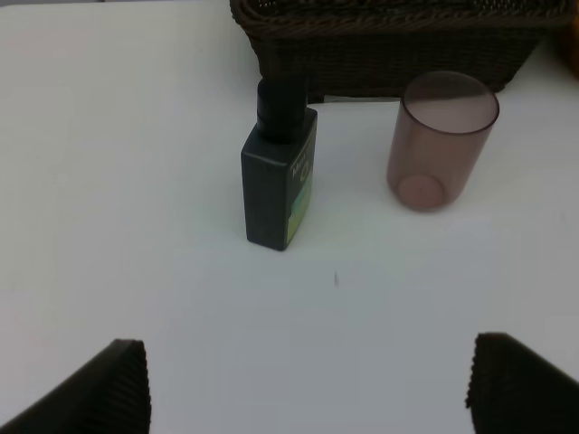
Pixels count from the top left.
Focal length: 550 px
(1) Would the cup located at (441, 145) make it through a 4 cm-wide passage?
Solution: no
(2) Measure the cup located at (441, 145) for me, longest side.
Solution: ~10.9 cm
